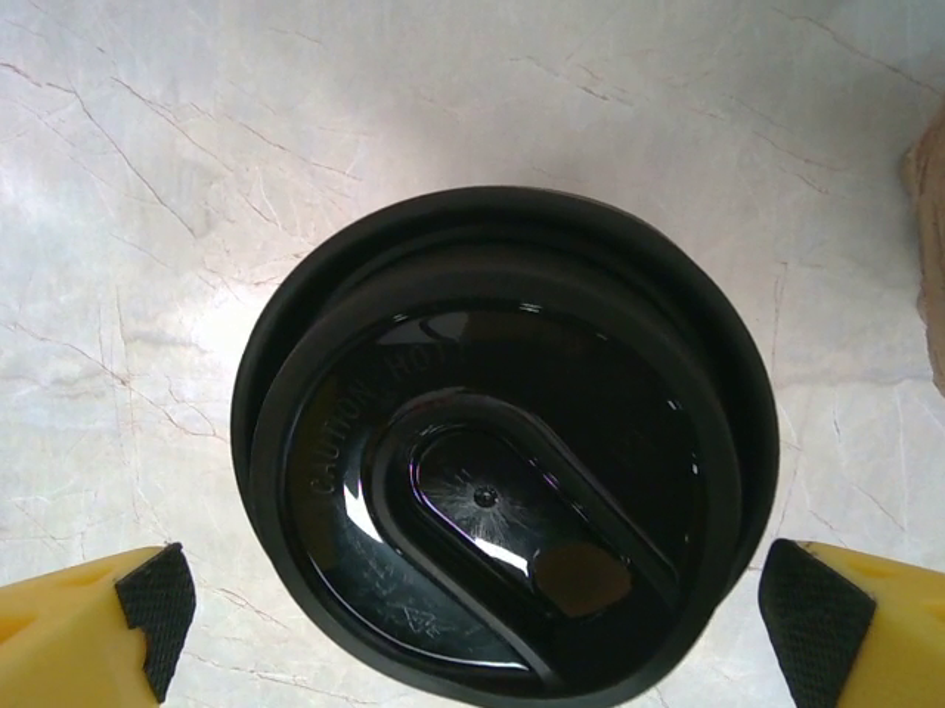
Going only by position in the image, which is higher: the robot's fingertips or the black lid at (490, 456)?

The black lid at (490, 456).

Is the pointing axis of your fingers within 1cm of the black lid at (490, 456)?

No.

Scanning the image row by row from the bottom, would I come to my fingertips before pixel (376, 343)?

Yes.

